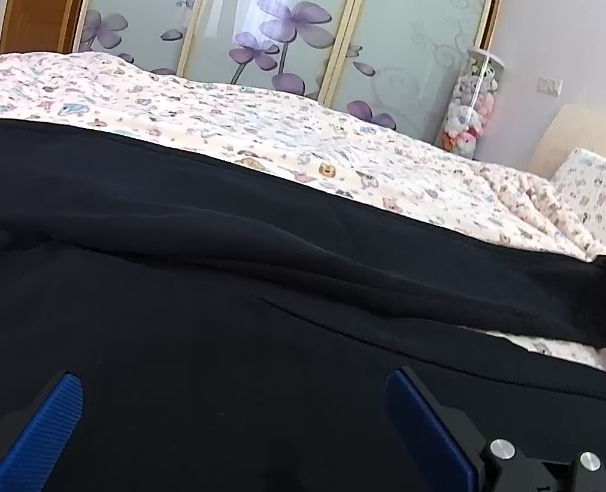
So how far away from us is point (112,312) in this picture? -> The camera is 14.9 cm from point (112,312).
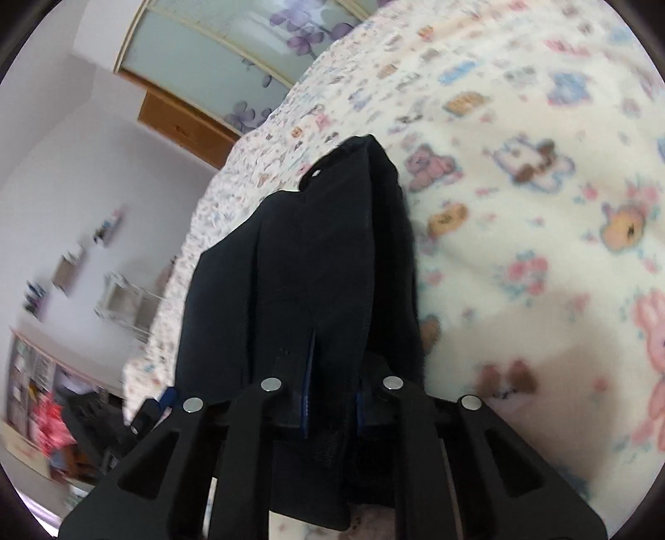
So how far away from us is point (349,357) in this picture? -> The camera is 9.5 cm from point (349,357).
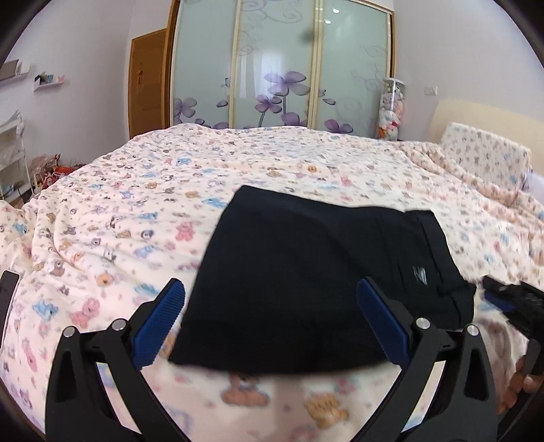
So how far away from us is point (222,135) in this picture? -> The camera is 95.2 cm from point (222,135).
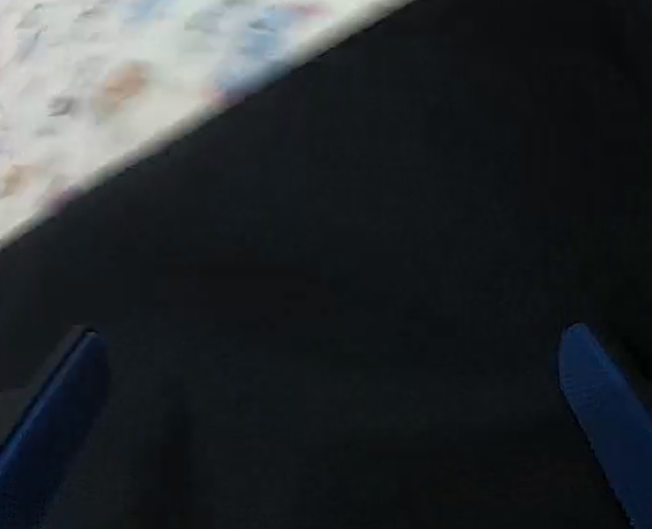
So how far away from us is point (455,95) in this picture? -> The camera is 13.1 cm from point (455,95).
